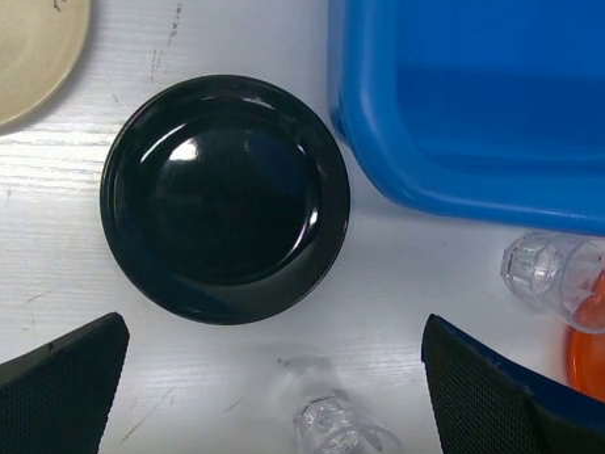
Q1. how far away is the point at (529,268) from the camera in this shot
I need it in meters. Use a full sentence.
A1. The estimated depth of the point at (529,268) from the camera is 0.38 meters.

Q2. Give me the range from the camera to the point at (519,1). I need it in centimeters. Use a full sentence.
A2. The depth of the point at (519,1) is 36 centimeters.

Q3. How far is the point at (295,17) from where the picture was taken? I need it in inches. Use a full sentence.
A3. From the lens, the point at (295,17) is about 13 inches away.

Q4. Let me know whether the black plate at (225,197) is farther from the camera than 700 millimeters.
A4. Nope.

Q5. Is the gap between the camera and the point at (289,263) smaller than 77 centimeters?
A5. Yep.

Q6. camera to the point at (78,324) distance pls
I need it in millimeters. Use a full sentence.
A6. The camera is separated from the point at (78,324) by 312 millimeters.

